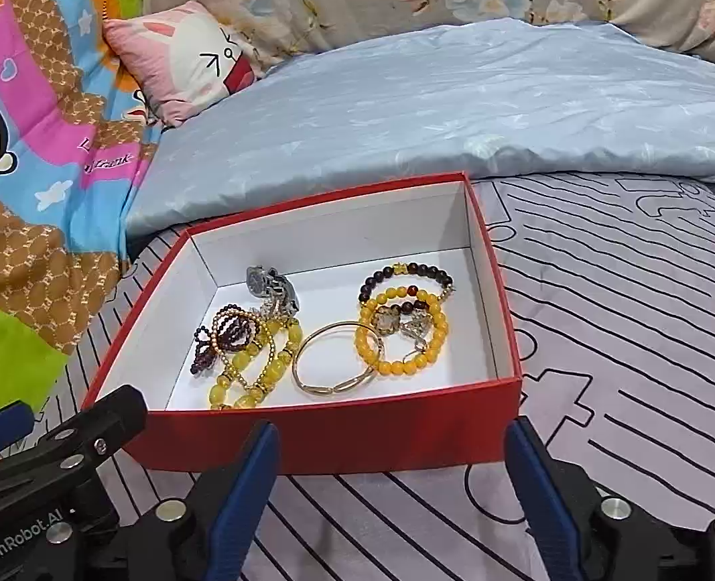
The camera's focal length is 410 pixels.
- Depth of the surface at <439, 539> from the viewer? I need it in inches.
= 6.4
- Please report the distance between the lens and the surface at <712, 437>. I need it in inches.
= 5.8
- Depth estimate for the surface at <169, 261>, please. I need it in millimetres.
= 302
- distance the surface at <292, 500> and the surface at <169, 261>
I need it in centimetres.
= 20.3
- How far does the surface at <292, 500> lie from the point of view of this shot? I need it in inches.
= 7.7
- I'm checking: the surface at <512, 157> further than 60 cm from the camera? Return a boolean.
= False
